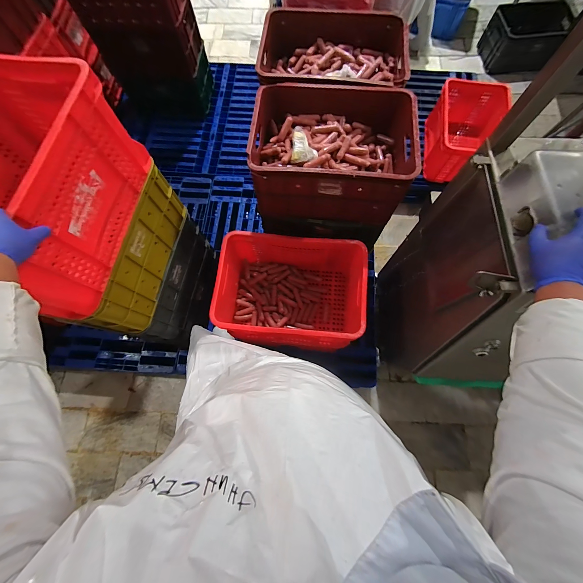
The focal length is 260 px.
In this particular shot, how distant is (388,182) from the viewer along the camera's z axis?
787mm

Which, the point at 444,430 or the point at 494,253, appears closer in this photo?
the point at 494,253

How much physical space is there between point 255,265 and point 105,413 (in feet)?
3.796

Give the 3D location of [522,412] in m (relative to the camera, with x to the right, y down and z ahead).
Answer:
(0.267, 0.141, 0.306)

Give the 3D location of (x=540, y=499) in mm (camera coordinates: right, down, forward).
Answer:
(221, 184, 234)

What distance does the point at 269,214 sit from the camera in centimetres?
101.8

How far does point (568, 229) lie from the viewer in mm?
441

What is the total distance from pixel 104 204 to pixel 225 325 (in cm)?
46.2

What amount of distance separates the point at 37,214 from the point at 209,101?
6.097 ft

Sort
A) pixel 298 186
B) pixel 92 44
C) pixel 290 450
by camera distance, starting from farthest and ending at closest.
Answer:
1. pixel 92 44
2. pixel 298 186
3. pixel 290 450

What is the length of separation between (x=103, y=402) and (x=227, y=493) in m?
1.577

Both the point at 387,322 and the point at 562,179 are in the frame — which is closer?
the point at 562,179

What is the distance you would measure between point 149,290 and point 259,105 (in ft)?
2.279

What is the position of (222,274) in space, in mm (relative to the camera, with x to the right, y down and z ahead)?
(-240, -59, 924)

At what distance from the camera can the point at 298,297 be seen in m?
1.103

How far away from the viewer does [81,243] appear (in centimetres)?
59.5

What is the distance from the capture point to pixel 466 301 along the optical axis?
25.57 inches

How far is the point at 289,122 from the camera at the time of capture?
89.9 cm

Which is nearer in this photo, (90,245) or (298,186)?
(90,245)

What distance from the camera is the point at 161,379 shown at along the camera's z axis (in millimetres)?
1444

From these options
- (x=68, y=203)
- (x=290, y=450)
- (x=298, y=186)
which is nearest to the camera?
(x=290, y=450)

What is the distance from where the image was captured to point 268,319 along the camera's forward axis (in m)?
1.075

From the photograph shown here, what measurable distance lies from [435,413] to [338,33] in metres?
1.746
